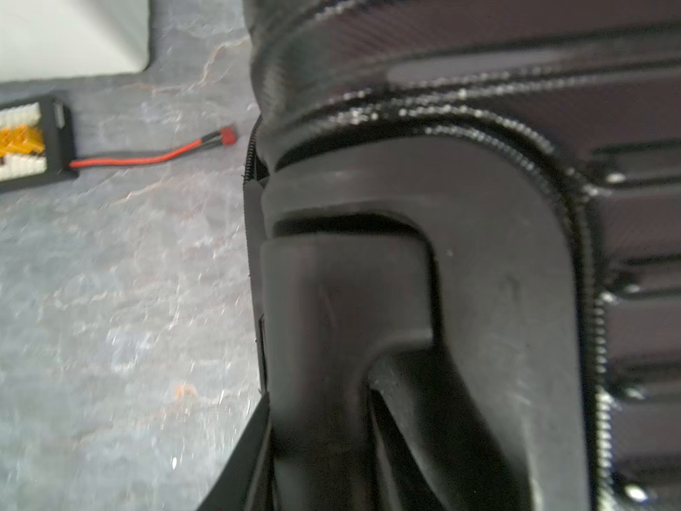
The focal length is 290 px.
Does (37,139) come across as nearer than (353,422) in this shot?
No

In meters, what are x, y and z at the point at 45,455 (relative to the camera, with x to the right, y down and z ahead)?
(-0.262, 0.166, 0.234)

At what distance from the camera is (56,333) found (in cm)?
23.7

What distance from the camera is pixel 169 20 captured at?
0.250 meters

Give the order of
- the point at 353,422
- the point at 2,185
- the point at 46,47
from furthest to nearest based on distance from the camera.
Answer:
the point at 2,185, the point at 46,47, the point at 353,422

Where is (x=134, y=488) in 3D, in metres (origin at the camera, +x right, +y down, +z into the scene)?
(-0.182, 0.192, 0.241)

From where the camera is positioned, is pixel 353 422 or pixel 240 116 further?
pixel 240 116

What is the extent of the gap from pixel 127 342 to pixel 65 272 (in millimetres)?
82

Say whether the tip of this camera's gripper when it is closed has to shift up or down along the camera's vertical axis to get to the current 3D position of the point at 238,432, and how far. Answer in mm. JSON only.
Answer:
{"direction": "down", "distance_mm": 99}

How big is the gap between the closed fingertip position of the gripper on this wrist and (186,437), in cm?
22.3

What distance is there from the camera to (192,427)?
0.246 metres

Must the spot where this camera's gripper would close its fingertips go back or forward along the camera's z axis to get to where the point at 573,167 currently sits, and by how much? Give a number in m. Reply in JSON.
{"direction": "back", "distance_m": 0.041}

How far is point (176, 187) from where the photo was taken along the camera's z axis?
0.813 feet

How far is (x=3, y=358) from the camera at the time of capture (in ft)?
0.761

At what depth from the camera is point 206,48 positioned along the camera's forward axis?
252 mm

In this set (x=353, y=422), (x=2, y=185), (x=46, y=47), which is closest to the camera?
(x=353, y=422)

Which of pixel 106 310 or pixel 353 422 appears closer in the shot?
pixel 353 422

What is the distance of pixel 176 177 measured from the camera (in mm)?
248

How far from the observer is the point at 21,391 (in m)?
0.233

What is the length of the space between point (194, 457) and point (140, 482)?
52mm

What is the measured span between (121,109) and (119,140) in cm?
2.7

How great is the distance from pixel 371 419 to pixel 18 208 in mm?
354

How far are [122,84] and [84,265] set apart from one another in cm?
16.0

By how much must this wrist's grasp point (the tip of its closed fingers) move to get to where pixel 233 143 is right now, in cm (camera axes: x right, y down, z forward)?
(-9.1, -14.5, 15.6)

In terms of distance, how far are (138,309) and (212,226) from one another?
0.096 meters

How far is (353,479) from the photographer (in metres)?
0.063

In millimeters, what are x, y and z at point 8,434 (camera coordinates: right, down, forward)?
(-294, 148, 231)
